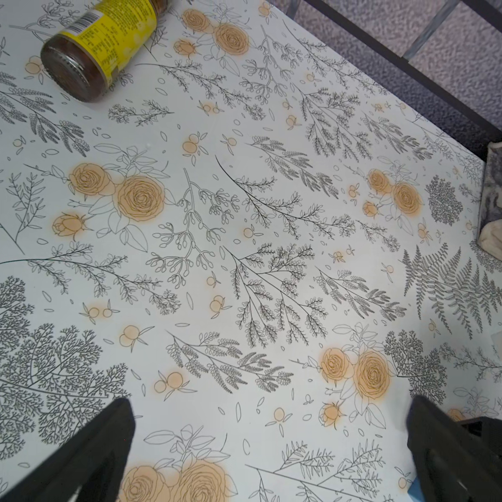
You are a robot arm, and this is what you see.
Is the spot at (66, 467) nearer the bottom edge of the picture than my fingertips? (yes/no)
Yes
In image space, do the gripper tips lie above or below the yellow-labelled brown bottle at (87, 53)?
Below
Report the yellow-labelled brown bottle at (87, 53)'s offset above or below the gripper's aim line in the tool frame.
Up: 11.6 centimetres
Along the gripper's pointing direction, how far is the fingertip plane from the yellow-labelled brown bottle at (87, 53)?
About 18.9 centimetres
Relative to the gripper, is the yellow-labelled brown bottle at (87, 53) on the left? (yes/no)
Yes
